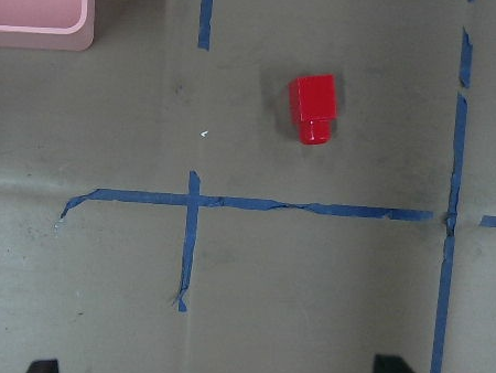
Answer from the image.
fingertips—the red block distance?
31.2 cm
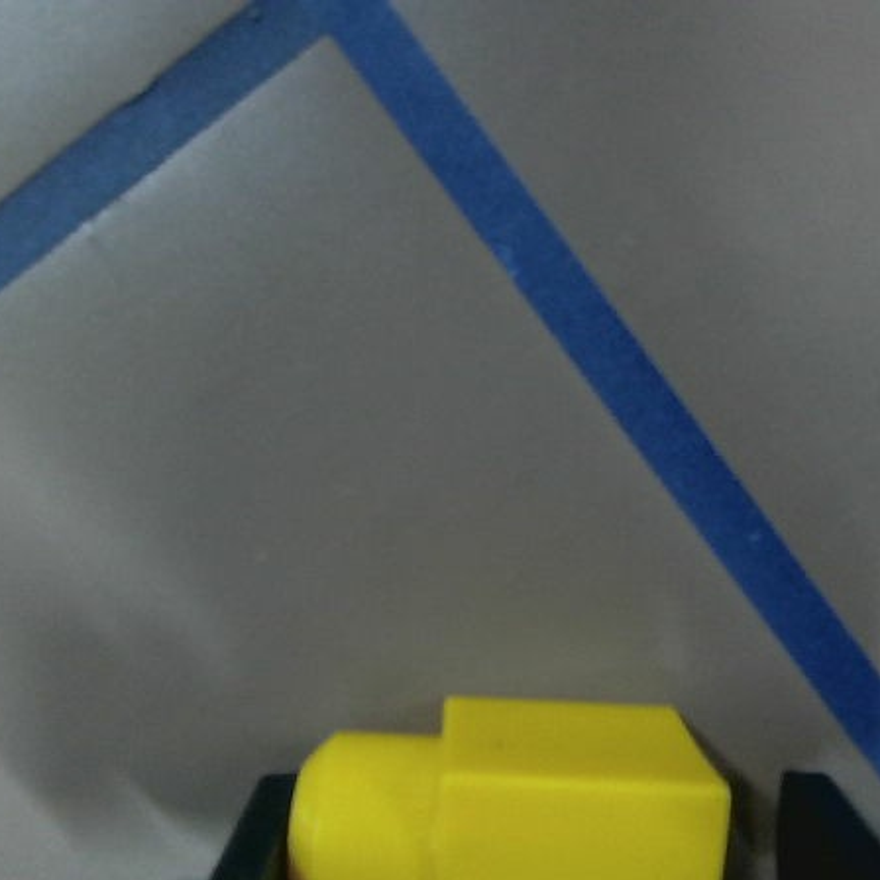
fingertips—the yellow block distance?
4.3 cm
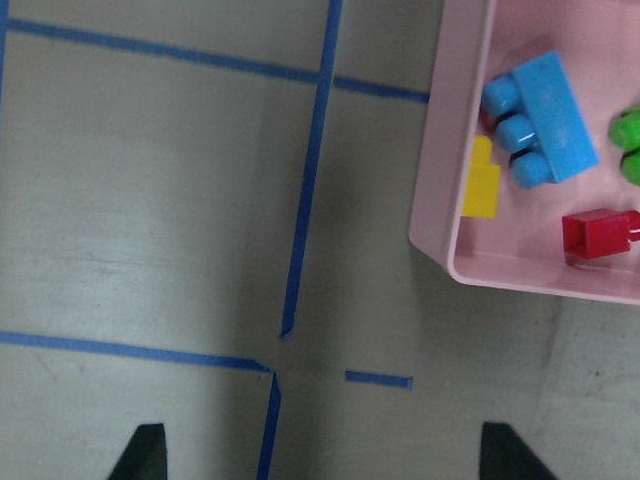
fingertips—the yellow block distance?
25.6 cm
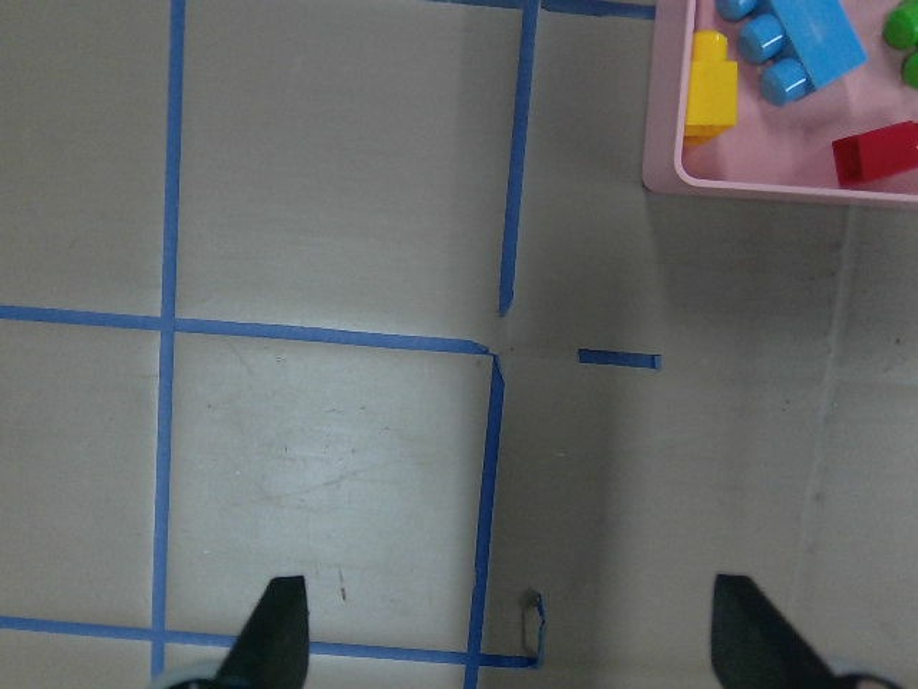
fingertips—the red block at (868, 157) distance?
41.0 cm
